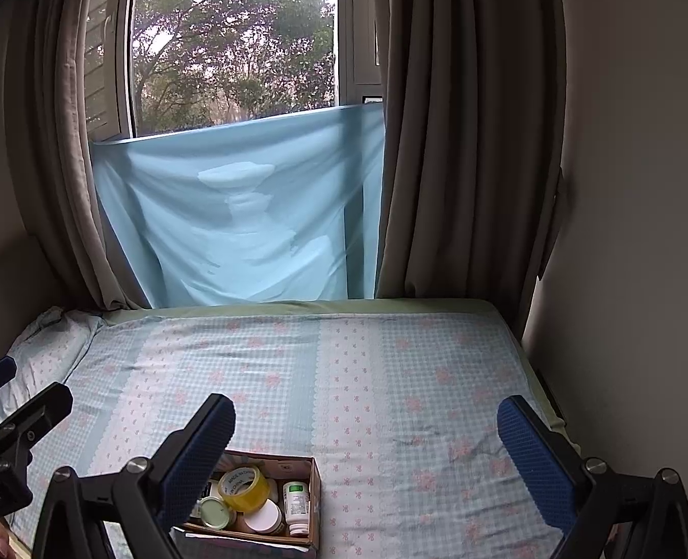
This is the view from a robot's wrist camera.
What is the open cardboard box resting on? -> The box is resting on the bed, on top of the patterned sheet.
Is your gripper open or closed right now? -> My gripper is open, with its two fingers spread wide apart.
What is the distance between the camera and the spot at (182, 269) (m)? -> 1.210 meters.
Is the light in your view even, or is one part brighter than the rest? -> It is uneven, with daylight coming through the window while the walls and curtains look dim.
